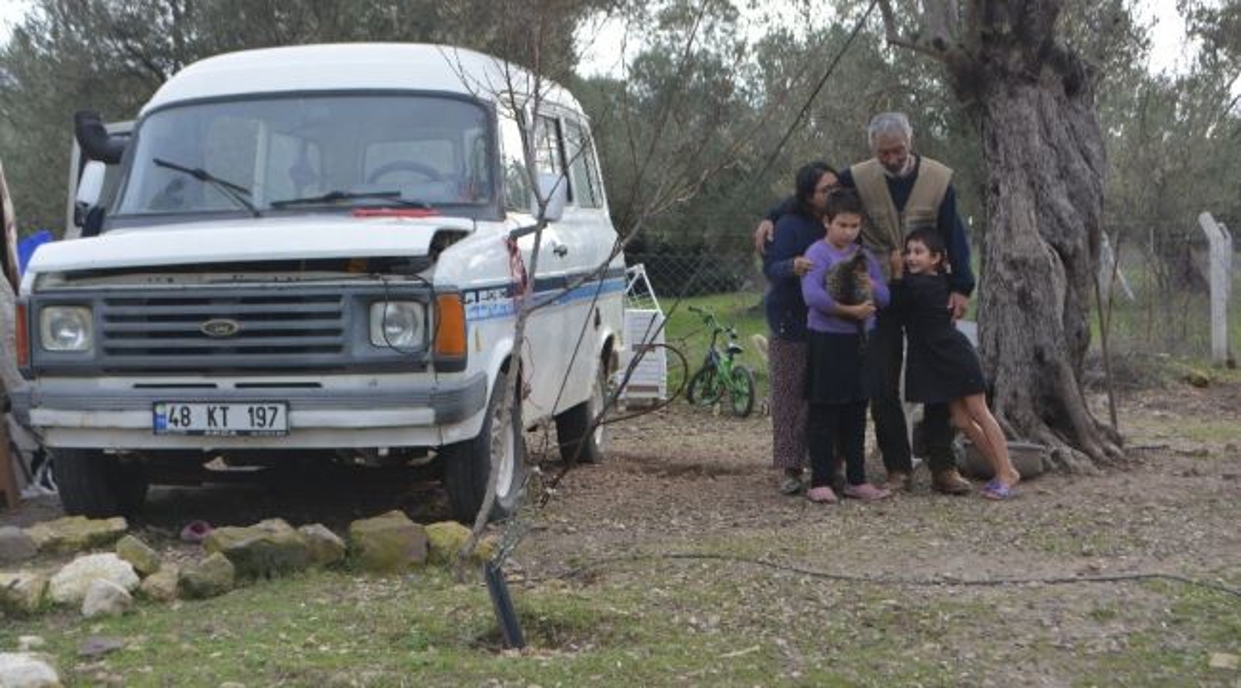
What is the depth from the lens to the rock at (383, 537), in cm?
567.6
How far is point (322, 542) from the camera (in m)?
5.72
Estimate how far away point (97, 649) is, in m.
4.70
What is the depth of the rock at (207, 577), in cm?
538.7
